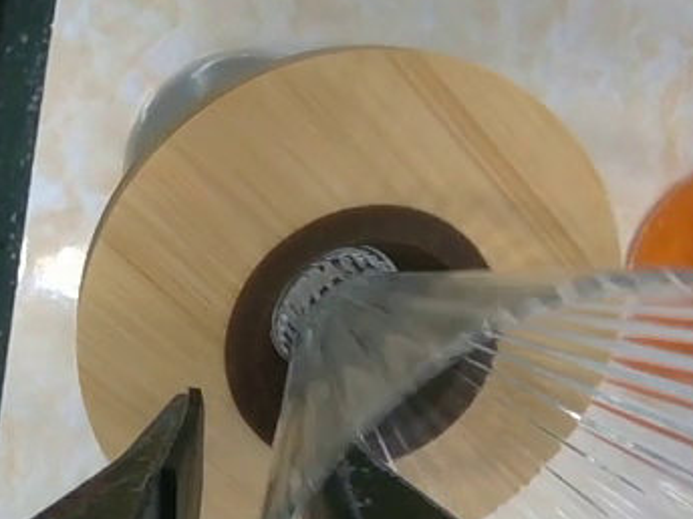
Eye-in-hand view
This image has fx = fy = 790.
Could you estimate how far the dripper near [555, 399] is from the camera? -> Depth: 18.8 centimetres.
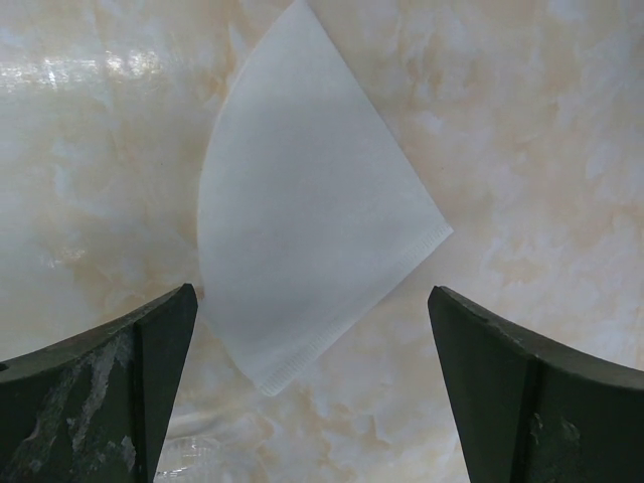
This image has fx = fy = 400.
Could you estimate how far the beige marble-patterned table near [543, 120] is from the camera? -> Depth: 19.2 centimetres.
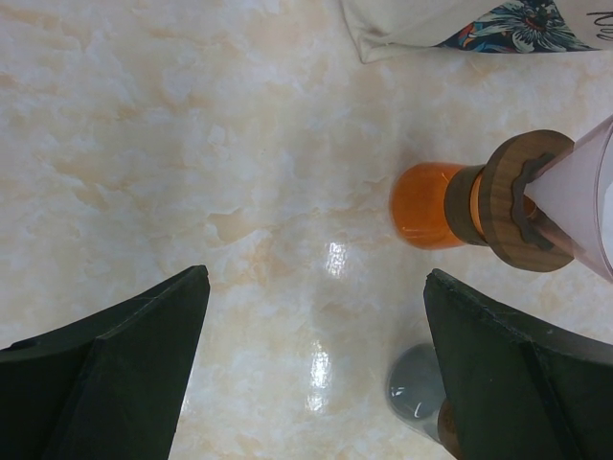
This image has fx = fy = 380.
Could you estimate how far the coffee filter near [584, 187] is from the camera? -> Depth: 18.0 centimetres.
